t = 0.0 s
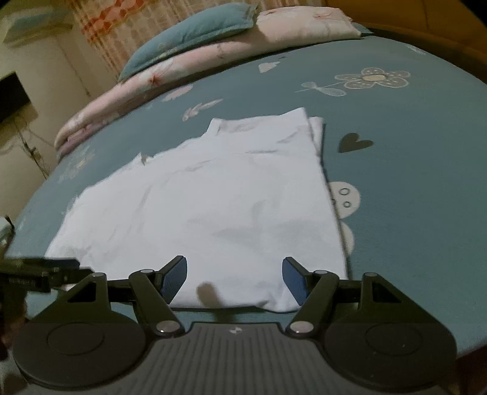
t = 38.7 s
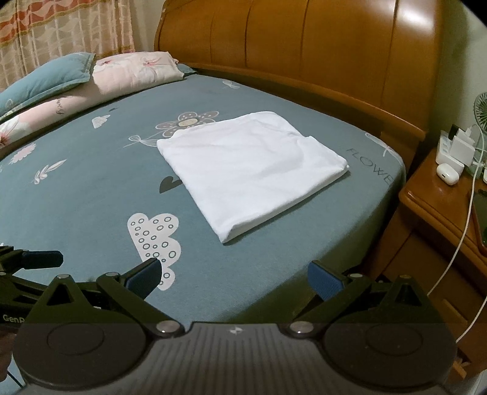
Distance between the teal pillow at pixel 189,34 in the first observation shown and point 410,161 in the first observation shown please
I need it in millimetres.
960 mm
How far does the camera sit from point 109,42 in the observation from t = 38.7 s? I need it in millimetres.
1591 mm
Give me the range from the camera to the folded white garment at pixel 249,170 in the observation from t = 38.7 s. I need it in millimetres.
331 mm
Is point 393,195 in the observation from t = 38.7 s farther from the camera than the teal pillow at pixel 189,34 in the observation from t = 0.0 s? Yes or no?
No
